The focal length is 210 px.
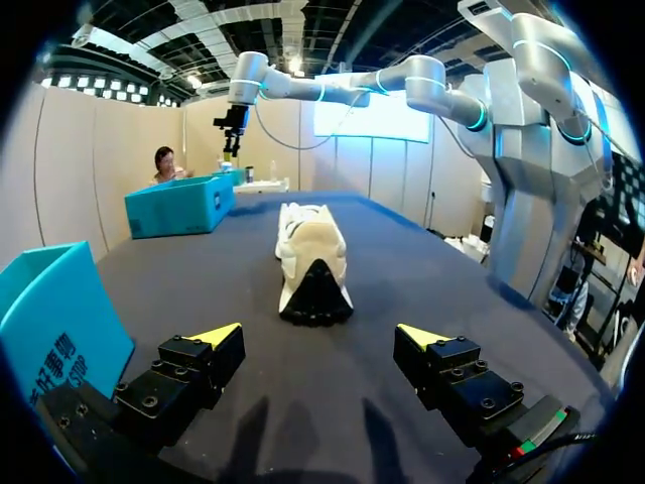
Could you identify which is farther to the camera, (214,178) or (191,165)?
(191,165)

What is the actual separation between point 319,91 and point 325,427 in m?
0.928

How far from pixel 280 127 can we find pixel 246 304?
2.422 m

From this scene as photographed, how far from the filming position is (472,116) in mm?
456

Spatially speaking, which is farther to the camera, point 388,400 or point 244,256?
point 244,256

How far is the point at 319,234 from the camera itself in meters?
0.222

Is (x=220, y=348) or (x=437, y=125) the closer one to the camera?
(x=220, y=348)

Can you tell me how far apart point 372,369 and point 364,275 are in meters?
0.190

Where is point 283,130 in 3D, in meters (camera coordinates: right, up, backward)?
(-0.426, 1.348, -2.183)

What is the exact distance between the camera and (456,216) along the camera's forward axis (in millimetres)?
2418

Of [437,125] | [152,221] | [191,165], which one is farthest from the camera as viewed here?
[191,165]

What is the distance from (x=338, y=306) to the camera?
0.247 metres

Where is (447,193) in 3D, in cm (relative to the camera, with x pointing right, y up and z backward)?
(162.7, 68.9, -231.5)

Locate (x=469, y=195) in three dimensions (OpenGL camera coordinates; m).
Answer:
(1.972, 0.690, -2.272)

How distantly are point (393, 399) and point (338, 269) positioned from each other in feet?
0.501

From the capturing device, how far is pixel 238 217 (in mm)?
679

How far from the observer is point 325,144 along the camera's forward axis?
2209 millimetres

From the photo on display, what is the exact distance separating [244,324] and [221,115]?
285.3cm

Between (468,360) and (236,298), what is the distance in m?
0.290

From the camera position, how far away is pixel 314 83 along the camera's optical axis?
64.6 cm

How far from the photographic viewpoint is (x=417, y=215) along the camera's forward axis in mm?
2483

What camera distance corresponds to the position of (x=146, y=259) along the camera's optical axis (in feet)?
1.224

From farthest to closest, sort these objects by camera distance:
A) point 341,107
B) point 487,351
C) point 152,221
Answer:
point 341,107, point 152,221, point 487,351
